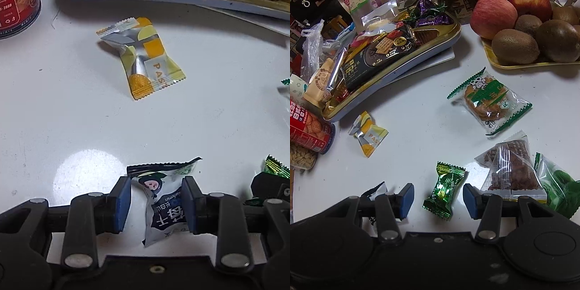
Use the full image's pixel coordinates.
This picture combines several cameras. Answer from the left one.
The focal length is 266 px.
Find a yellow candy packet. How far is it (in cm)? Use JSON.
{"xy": [143, 58], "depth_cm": 22.2}
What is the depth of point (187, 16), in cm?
27.6
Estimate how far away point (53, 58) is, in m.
0.224
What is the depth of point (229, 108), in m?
0.240
